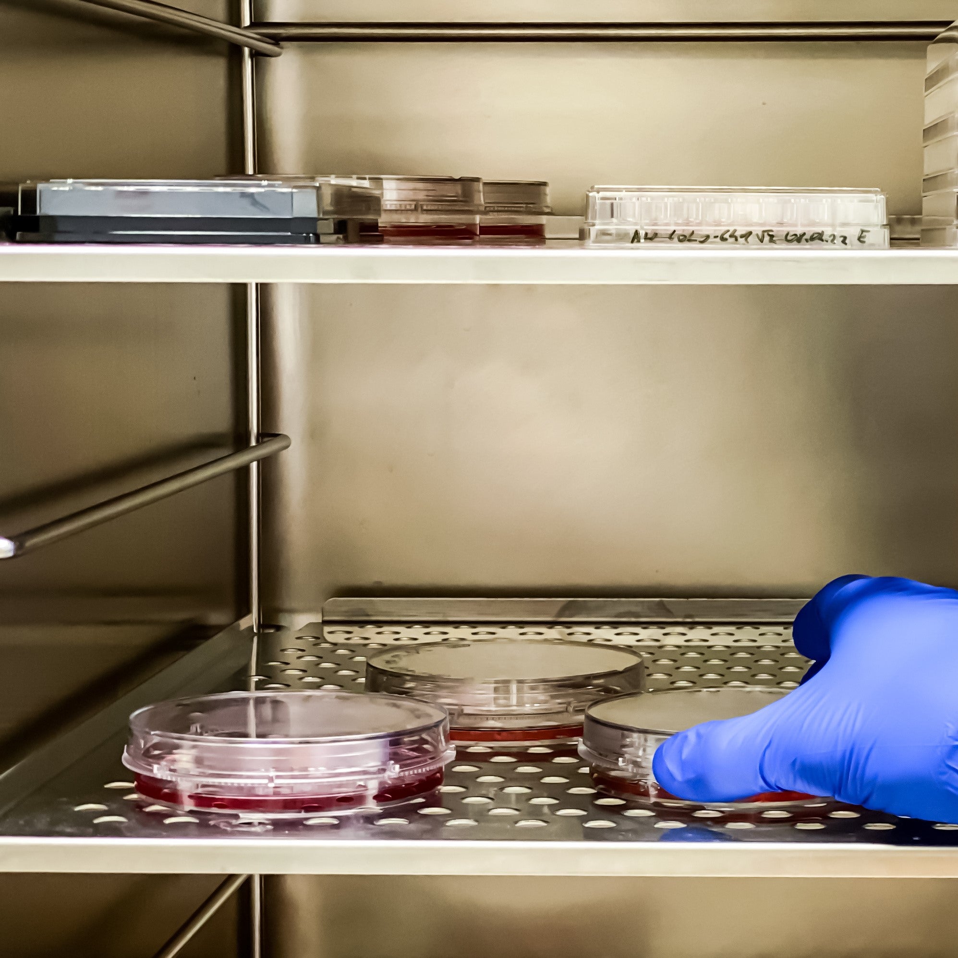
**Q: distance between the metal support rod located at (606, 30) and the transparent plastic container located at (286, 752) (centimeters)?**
39.0 cm

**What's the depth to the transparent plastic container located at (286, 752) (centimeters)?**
65.1 cm

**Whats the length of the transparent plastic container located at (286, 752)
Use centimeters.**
10.4 cm

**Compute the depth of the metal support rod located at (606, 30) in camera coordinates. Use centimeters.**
90.0 cm

